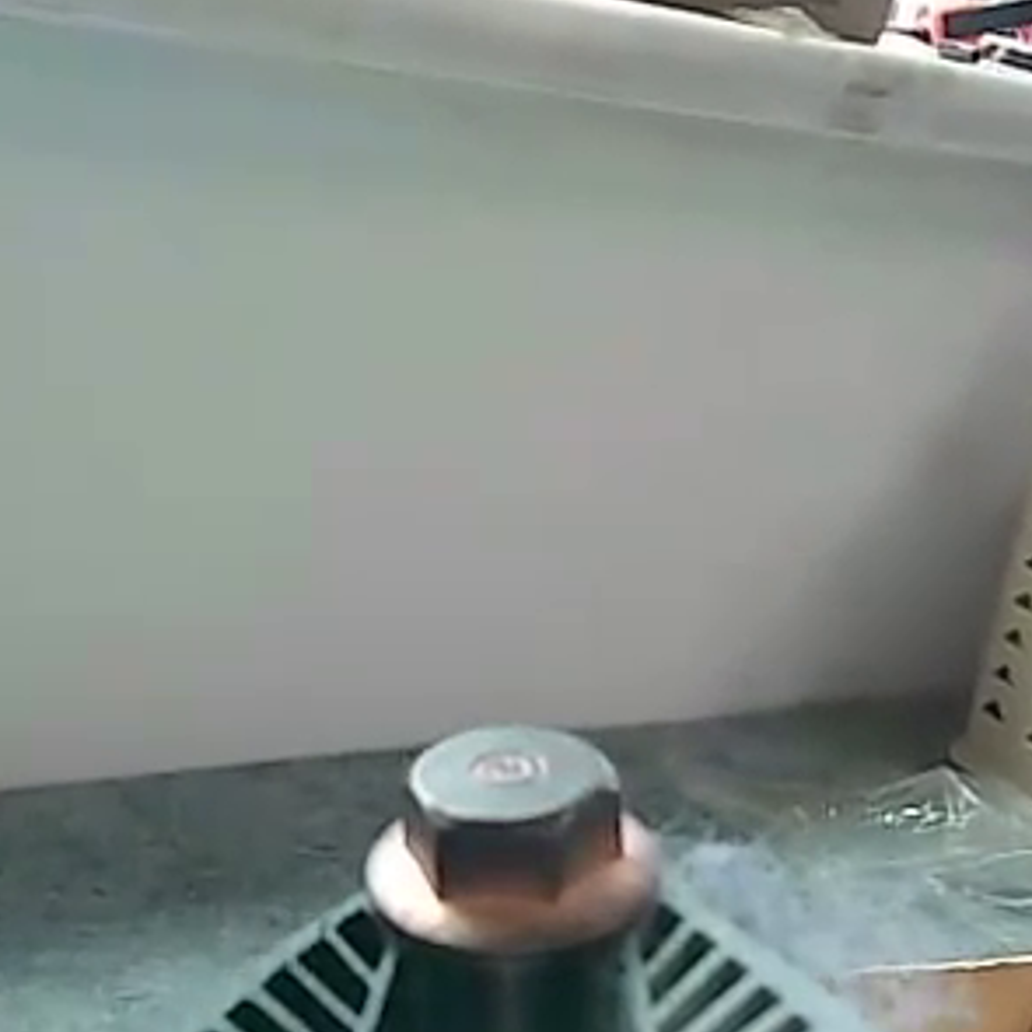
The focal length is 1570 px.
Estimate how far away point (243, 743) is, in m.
0.549
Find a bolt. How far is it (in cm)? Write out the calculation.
Location: (516, 806)
Opposite edges: (407, 815), (620, 815)
Span in pixels = 620 - 407 = 213 px
Real span ~ 1.6 cm
Depth = focal length * real span / span in pixels = 1570 * 1.6 / 213 = 11.8 cm
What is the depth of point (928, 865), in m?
0.571
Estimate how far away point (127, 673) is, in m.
0.515
